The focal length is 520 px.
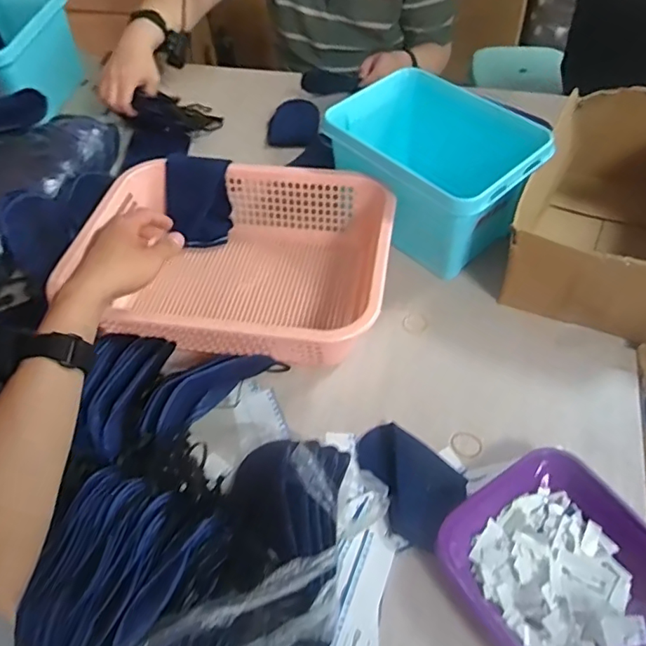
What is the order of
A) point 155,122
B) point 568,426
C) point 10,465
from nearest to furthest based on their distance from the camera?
1. point 10,465
2. point 568,426
3. point 155,122

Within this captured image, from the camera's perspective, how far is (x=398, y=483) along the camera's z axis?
54.3 centimetres

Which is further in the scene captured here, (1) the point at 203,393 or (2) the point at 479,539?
(1) the point at 203,393

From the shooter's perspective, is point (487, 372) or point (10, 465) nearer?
point (10, 465)

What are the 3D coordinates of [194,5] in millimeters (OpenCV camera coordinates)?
(-256, -635, 1079)

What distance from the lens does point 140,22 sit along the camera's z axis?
939 mm

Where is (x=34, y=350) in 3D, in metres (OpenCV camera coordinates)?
(-0.225, 0.022, 0.410)

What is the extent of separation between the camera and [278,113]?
100.5 cm

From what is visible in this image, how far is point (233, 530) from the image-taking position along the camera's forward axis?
1.597ft

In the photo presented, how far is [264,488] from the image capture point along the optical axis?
20.03 inches

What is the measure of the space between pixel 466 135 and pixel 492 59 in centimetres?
112.0

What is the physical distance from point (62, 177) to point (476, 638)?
0.83 metres

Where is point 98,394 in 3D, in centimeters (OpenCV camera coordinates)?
(-23.3, 7.5, 54.3)

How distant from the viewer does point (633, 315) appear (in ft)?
2.03

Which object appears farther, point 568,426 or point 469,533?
point 568,426

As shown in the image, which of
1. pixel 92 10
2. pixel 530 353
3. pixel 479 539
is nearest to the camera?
pixel 479 539

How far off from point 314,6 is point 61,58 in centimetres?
54.7

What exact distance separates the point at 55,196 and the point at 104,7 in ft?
6.13

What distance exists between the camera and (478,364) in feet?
2.14

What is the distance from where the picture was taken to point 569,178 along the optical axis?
2.802 feet

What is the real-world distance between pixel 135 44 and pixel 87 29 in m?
1.65

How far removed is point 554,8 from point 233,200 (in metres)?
2.27

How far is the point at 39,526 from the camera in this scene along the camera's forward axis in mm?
385
